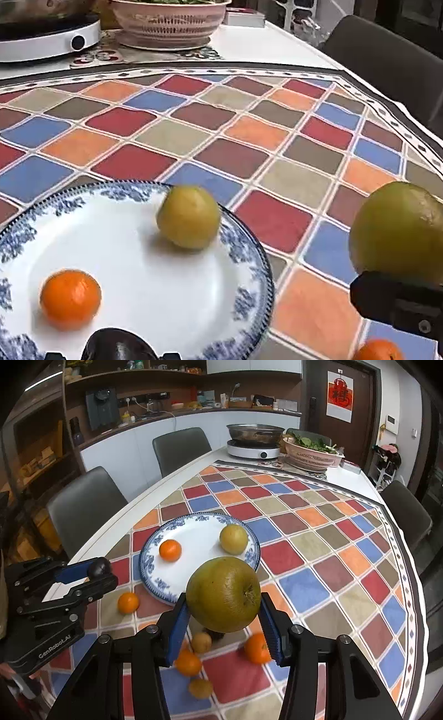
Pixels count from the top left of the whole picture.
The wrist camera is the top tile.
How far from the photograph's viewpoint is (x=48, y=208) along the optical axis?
31.2cm

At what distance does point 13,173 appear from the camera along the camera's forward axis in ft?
1.217

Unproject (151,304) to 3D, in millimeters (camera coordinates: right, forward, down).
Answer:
(-47, 259, 85)

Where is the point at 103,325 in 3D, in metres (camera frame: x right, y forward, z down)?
(-0.076, 0.237, 0.095)

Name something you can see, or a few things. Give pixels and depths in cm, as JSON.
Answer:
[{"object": "yellow-green fruit", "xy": [187, 218], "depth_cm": 28.3}, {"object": "plate", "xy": [250, 306], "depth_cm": 26.1}]

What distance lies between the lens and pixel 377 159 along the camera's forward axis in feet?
1.638

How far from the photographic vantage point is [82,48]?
669 millimetres

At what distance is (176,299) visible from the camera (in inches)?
10.46

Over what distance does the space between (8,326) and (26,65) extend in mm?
588

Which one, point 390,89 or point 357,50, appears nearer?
point 390,89

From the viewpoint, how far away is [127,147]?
43.0 cm

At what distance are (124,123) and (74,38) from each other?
285mm

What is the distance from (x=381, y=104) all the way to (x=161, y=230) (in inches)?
21.46

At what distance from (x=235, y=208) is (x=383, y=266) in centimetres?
22.8

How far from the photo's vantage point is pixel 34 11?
0.609 metres

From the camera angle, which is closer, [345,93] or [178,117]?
[178,117]

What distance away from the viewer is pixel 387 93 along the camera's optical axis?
78.6 cm

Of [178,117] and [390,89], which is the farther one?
[390,89]
